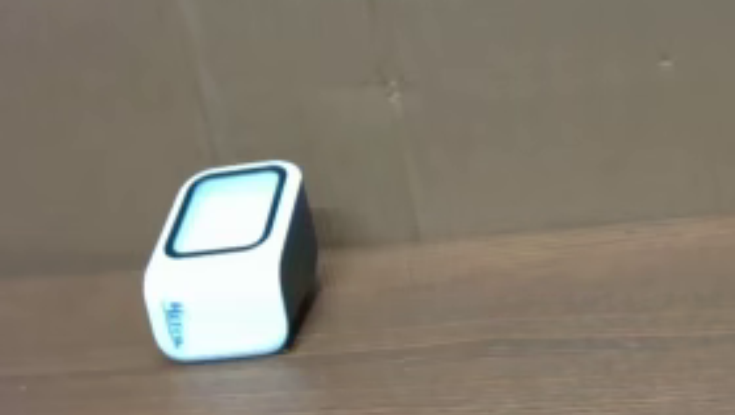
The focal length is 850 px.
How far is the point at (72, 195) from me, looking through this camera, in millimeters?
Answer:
751 mm from the camera.
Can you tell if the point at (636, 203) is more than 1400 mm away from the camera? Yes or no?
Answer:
No.
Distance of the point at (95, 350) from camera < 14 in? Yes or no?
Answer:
No.
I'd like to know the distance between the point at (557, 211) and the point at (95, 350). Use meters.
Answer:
Somewhere around 0.342 m.
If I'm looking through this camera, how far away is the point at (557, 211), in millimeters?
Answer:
The camera is 630 mm from the point at (557, 211).
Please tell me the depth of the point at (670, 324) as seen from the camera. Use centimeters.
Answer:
Its depth is about 46.9 cm.
